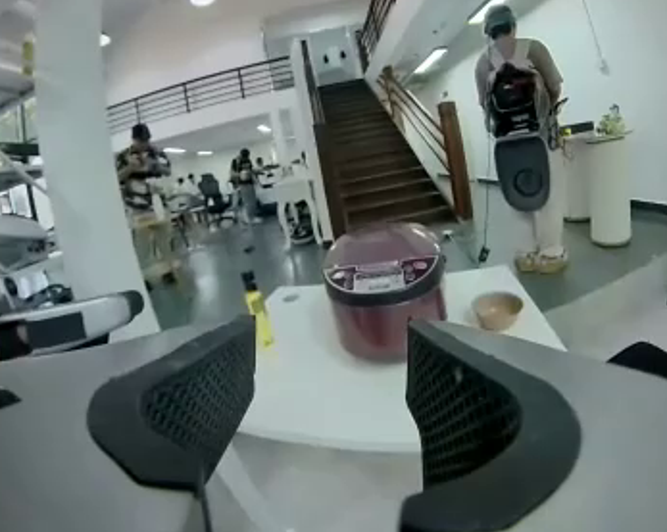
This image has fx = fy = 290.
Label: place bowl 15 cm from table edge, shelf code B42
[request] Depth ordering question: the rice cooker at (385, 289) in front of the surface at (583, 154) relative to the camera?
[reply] Yes
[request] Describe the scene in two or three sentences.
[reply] A dark red rice cooker sits on a white table between two black gripper jaws, with a yellow bottle-like item and a small bowl nearby. Behind it is a large indoor space with a dark staircase, railings and white walls. Several people are standing in the background.
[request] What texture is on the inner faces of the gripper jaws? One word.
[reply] Mesh
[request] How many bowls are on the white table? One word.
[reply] One
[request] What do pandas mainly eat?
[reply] Mostly bamboo
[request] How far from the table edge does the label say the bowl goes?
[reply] The label says the bowl goes 15 cm from the table edge.
